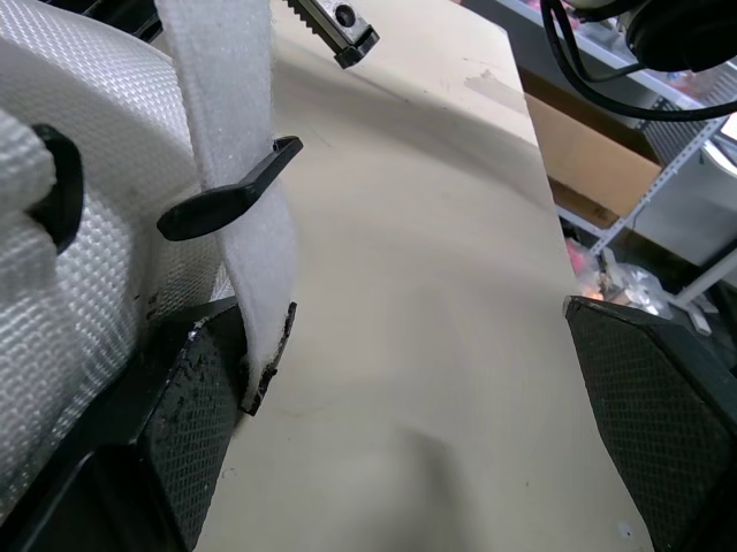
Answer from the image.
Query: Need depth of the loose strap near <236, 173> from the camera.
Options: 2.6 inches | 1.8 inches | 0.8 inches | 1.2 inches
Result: 2.6 inches
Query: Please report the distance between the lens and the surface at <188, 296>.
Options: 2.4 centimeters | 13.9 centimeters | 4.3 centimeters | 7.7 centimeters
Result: 7.7 centimeters
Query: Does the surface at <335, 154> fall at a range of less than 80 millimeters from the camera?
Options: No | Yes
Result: No
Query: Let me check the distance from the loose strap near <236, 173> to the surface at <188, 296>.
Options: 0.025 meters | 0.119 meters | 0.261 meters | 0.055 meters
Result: 0.025 meters
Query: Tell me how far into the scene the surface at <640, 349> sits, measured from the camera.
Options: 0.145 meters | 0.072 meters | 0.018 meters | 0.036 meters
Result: 0.072 meters
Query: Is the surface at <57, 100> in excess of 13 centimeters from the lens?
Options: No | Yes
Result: No
